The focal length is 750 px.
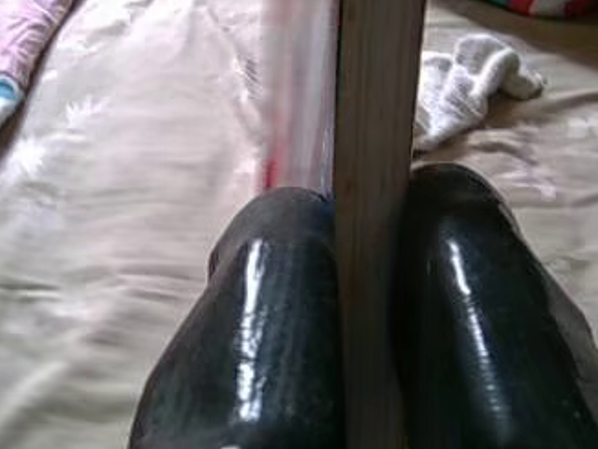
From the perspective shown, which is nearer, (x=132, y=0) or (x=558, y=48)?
(x=558, y=48)

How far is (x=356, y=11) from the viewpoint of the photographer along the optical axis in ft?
0.239

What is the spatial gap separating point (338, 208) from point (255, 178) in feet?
1.967

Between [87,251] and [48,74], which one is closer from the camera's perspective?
[87,251]

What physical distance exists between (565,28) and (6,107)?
611 millimetres

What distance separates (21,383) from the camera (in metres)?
0.522

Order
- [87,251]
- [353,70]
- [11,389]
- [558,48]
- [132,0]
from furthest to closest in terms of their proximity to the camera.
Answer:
[132,0]
[558,48]
[87,251]
[11,389]
[353,70]

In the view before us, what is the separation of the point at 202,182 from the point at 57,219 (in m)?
0.132

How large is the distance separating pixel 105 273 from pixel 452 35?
0.471 metres

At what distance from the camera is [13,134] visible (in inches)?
30.59

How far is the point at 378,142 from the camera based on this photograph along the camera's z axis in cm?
7.8

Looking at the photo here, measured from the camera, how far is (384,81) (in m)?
0.076

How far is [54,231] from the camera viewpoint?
0.648 metres

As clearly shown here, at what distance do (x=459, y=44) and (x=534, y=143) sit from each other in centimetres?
14.0

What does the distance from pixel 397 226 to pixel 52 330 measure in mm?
520

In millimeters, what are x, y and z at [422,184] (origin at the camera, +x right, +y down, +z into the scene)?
(14, -5, 81)

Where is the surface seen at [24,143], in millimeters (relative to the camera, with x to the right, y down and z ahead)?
(-285, -84, 764)

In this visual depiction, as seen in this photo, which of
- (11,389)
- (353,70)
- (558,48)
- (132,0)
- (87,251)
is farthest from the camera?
(132,0)

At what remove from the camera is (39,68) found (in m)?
0.879

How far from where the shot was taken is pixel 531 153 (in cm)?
66.4

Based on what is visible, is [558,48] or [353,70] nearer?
[353,70]

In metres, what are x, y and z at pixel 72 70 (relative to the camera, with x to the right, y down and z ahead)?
(-0.270, -0.184, 0.868)

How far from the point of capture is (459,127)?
26.92 inches
